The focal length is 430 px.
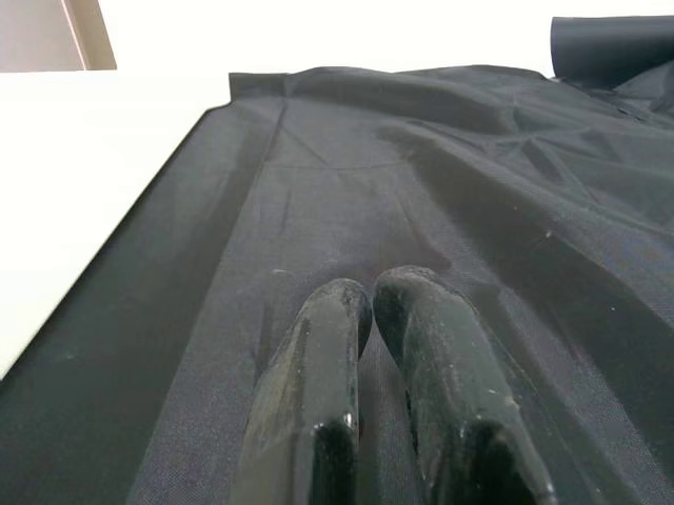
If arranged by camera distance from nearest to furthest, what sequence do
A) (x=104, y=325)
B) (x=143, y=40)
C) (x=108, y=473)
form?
(x=108, y=473)
(x=104, y=325)
(x=143, y=40)

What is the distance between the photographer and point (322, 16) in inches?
17.24

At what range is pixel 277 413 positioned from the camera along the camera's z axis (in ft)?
0.20

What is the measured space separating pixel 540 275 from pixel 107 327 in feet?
0.59

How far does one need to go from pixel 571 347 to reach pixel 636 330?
24 mm

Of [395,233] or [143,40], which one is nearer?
[395,233]

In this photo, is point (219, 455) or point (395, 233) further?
point (395, 233)

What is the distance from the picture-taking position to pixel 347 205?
0.839 ft

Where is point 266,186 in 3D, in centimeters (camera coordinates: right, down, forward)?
(-4.6, -4.0, 28.1)

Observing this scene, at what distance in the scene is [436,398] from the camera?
0.199 ft

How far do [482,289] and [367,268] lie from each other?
52 mm

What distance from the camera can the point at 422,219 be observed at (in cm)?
24.1

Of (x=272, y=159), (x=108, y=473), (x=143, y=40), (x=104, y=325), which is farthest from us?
(x=143, y=40)

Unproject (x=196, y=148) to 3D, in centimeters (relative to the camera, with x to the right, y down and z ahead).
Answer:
(-10.7, -7.5, 32.5)

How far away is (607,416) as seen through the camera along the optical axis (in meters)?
0.13

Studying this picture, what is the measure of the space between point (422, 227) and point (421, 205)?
2.6 centimetres

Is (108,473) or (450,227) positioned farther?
(450,227)

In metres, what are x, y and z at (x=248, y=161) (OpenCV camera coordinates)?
(-0.066, -0.064, 0.317)

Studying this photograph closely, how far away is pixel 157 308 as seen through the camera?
0.567 ft

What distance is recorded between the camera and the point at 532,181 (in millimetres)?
257

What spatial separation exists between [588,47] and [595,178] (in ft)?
0.86

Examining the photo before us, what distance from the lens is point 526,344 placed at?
158 mm
